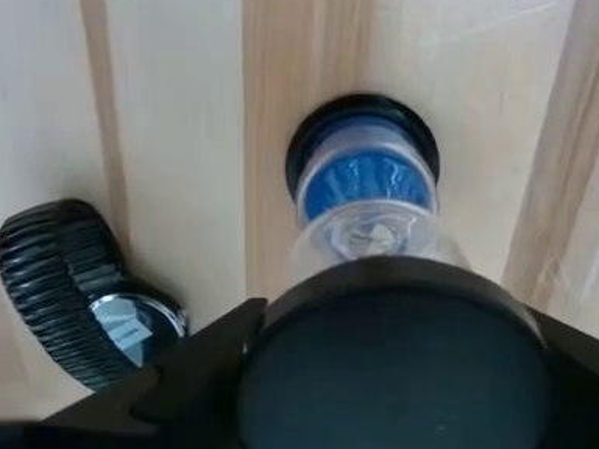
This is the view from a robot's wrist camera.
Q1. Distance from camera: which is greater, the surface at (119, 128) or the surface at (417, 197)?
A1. The surface at (119, 128).

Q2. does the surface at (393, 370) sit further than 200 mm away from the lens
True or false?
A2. False.

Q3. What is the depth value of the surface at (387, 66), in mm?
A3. 144 mm.

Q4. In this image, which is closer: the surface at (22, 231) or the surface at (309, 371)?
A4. The surface at (309, 371).

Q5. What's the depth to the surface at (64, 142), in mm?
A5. 161 mm.

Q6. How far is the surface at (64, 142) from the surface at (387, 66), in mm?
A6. 100 mm.

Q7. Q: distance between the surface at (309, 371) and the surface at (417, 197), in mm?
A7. 65 mm.

